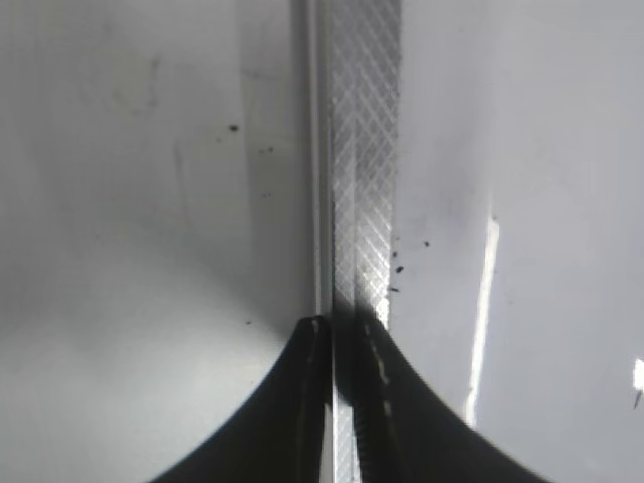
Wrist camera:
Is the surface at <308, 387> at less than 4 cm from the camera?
no

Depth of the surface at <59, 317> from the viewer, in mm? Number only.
111

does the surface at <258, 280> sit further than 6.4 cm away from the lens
yes

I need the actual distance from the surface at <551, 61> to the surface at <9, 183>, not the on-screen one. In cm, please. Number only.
12.0

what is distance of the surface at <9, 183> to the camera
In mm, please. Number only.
97

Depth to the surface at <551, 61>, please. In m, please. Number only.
0.117

